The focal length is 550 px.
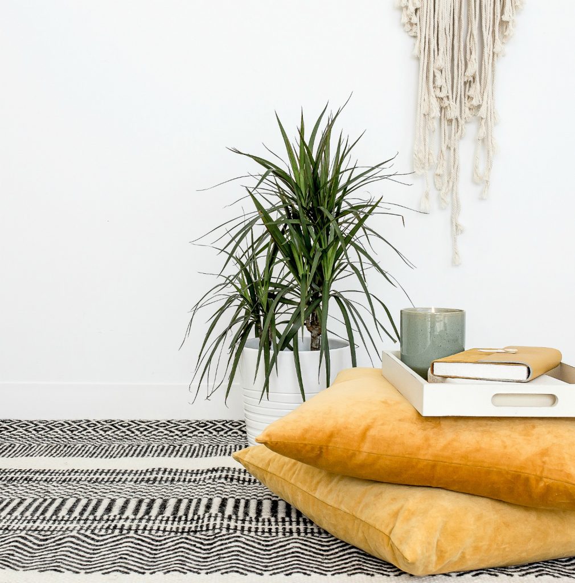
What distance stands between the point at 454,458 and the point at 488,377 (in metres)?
0.14

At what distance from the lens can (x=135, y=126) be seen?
5.64ft

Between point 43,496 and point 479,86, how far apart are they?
1543mm

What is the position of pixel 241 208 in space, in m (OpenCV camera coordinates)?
(-0.14, -0.26, 1.73)

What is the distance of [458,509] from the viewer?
79cm

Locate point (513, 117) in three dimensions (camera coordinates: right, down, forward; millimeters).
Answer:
(680, -524, 1665)

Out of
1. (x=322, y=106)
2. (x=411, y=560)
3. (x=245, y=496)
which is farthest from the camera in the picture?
(x=322, y=106)

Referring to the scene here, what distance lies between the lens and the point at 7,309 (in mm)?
1767

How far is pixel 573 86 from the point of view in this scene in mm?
1662

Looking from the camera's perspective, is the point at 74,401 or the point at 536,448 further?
the point at 74,401

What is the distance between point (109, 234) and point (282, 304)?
64 cm

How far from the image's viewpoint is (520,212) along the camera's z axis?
5.54ft

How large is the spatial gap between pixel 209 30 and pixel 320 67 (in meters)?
0.36

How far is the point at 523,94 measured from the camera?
65.4 inches

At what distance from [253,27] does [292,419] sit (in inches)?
51.5

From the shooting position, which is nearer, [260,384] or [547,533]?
[547,533]

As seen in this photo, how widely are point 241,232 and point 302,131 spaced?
284 millimetres

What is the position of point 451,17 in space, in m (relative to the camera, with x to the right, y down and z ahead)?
(0.48, -0.81, 1.63)

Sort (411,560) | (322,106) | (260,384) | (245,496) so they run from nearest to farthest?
(411,560), (245,496), (260,384), (322,106)

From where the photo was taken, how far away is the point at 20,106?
173 cm

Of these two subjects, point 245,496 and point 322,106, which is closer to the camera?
point 245,496

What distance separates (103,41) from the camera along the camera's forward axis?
1.71 metres

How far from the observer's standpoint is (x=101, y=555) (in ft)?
2.76
